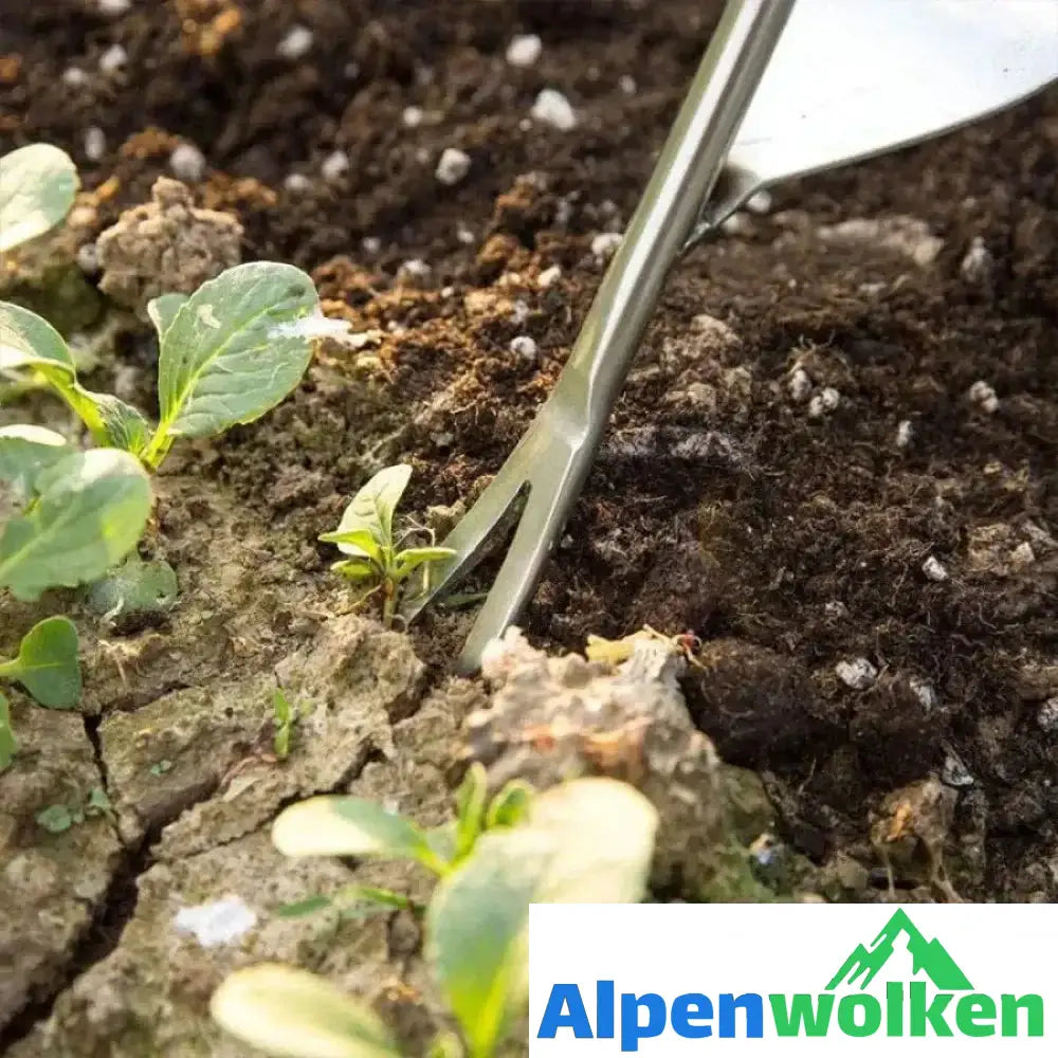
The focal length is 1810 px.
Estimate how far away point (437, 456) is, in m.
0.454
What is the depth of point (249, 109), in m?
0.549
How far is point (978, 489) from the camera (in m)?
0.458
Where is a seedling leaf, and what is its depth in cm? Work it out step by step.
Location: (233, 348)
Edge pixels: (163, 439), (296, 270)
Apparent span = sqrt((296 - 163)^2 + (439 - 270)^2) = 215 px
True span: about 5.0 cm
Distance from the camera = focal length * true span / apparent span = 1810 * 5.0 / 215 = 42.1 cm
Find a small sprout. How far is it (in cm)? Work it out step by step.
Location: (379, 542)
Edge pixels: (375, 476), (387, 626)
Apparent span = sqrt((387 - 375)^2 + (626 - 476)^2) = 150 px
True span: about 3.4 cm
Distance from the camera = focal length * true span / apparent span = 1810 * 3.4 / 150 = 41.0 cm
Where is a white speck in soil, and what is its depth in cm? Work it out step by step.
Location: (216, 920)
Edge pixels: (174, 925), (256, 916)
Apparent span = sqrt((256 - 174)^2 + (925 - 916)^2) = 82 px
True span: about 1.7 cm
Distance from the camera = focal length * true span / apparent span = 1810 * 1.7 / 82 = 37.5 cm
